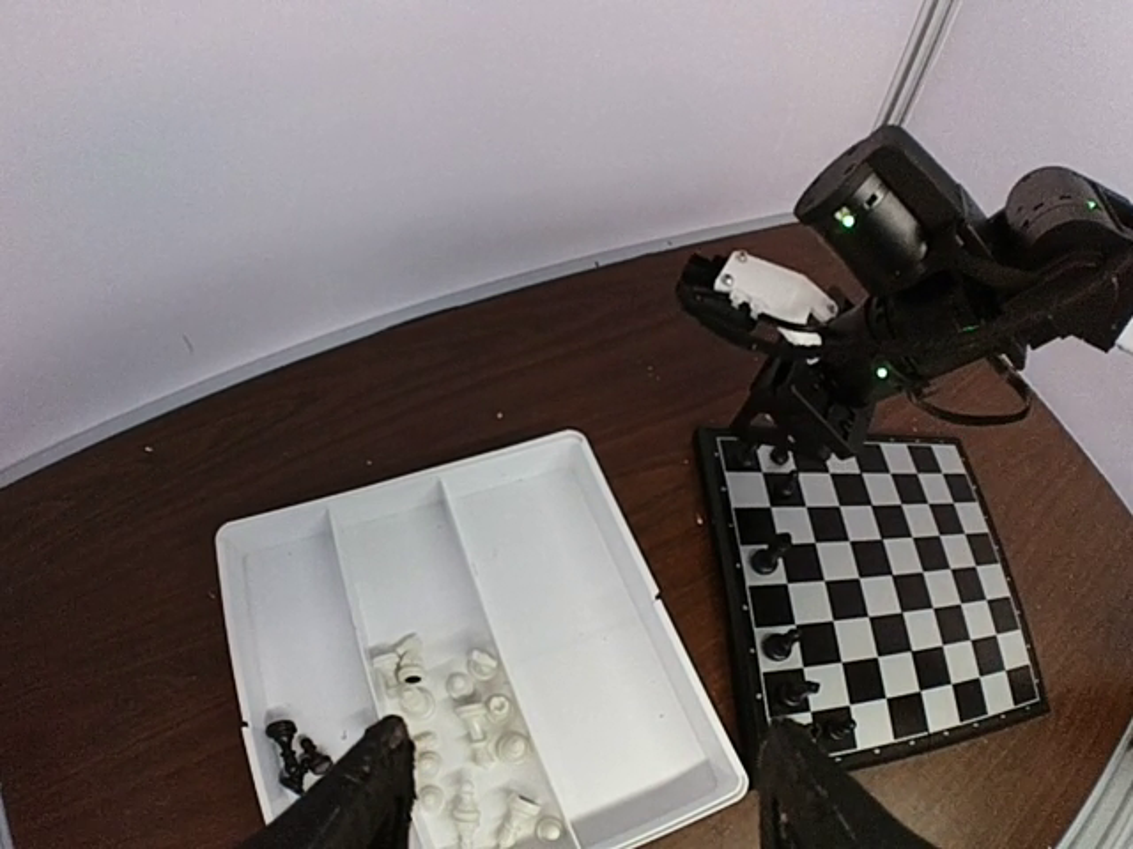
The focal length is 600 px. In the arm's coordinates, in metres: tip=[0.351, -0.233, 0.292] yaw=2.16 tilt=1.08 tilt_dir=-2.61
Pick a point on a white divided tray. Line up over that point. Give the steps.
White divided tray: pixel (501, 552)
Spot straight below the gripper: (538, 806)
Offset right in the picture ≈ -0.032 m
Offset up in the picture ≈ 0.170 m
Picture right, in the arm's axes = (cos(yaw), sin(yaw)) = (cos(2.16), sin(2.16)) = (-0.556, 0.831)
Picture up, in the arm's axes = (-sin(yaw), cos(yaw)) = (-0.831, -0.556)
Move = offset right × picture right + offset up × picture up = -0.032 × (-0.556, 0.831) + 0.170 × (-0.831, -0.556) = (-0.123, -0.121) m
New position = tip + move = (0.351, -0.233) + (-0.123, -0.121) = (0.228, -0.354) m
Length of the move = √((-0.123)² + (-0.121)²) = 0.173 m
Lined up already (within 0.02 m)? 0.173 ≥ 0.02, so no
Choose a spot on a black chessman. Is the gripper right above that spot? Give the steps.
Black chessman: pixel (765, 558)
Spot straight below the gripper: (538, 806)
Offset right in the picture ≈ 0.152 m
Offset up in the picture ≈ 0.165 m
Picture right, in the arm's axes = (cos(yaw), sin(yaw)) = (cos(2.16), sin(2.16)) = (-0.556, 0.831)
Picture up, in the arm's axes = (-sin(yaw), cos(yaw)) = (-0.831, -0.556)
Move = offset right × picture right + offset up × picture up = 0.152 × (-0.556, 0.831) + 0.165 × (-0.831, -0.556) = (-0.222, 0.035) m
New position = tip + move = (0.351, -0.233) + (-0.222, 0.035) = (0.129, -0.198) m
Length of the move = √((-0.222)² + 0.035²) = 0.225 m
Lined up (within 0.02 m)? 0.225 ≥ 0.02, so no
